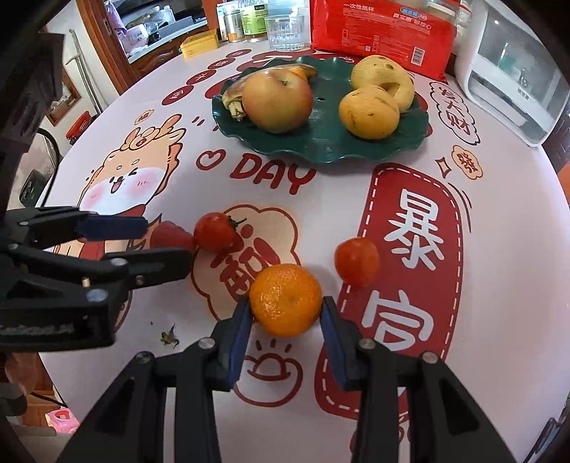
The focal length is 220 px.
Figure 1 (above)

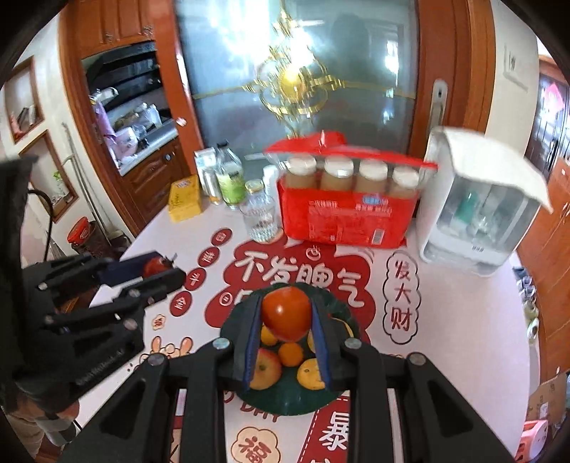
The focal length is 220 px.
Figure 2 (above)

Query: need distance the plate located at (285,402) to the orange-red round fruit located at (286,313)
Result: 268 millimeters
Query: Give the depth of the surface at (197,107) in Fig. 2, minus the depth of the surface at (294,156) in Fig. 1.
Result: 337 millimeters
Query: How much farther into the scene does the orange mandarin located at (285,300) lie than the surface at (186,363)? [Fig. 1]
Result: 39 millimeters
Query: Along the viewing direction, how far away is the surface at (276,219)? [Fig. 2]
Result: 513 millimeters
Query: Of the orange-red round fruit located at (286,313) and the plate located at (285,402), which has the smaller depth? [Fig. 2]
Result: the orange-red round fruit
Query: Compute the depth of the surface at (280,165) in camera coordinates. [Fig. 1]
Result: 179 millimeters
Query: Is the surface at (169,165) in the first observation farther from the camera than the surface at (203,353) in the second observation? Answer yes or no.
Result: yes
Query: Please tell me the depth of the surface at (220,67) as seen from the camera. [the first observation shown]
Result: 302 millimeters
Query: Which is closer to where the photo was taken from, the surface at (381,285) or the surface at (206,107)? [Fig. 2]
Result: the surface at (381,285)
